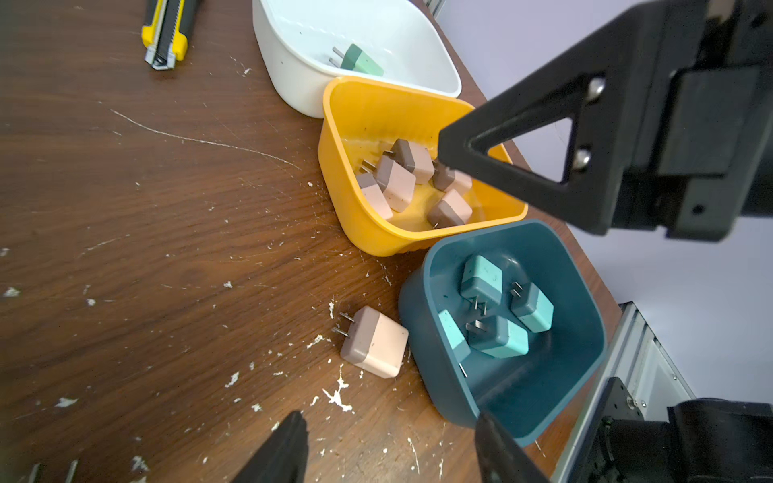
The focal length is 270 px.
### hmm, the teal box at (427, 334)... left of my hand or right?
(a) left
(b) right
b

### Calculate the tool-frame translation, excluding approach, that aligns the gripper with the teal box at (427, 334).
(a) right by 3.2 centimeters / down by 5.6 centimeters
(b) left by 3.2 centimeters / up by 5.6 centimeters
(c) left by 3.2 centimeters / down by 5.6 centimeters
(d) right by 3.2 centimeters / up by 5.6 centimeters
a

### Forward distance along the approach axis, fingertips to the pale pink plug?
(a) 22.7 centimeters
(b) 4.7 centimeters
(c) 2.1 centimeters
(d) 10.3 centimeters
d

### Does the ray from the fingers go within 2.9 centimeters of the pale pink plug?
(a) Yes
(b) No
b

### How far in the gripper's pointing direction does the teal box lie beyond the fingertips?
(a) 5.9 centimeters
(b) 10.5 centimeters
b

